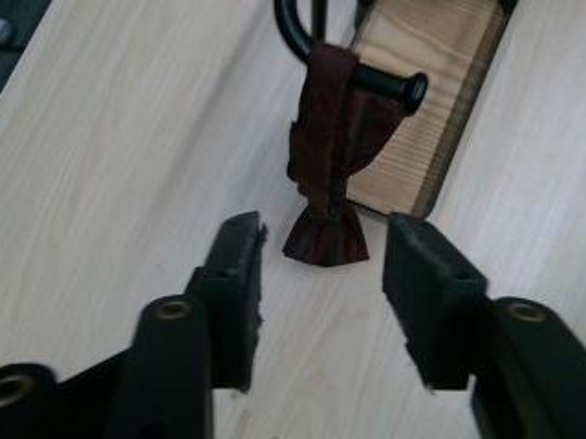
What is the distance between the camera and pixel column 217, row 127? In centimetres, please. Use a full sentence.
From the viewpoint of this photo, pixel column 217, row 127 is 32.1 centimetres away.

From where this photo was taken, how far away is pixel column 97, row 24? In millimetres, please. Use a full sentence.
Pixel column 97, row 24 lies at roughly 348 millimetres from the camera.

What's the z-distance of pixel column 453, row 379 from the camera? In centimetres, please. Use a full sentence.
Along the camera's viewing axis, pixel column 453, row 379 is 7.9 centimetres out.

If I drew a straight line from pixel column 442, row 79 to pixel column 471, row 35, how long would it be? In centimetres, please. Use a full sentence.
The direct distance between pixel column 442, row 79 and pixel column 471, row 35 works out to 4.2 centimetres.

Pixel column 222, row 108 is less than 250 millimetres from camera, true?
no

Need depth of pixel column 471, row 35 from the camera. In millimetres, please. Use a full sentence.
Along the camera's viewing axis, pixel column 471, row 35 is 303 millimetres out.

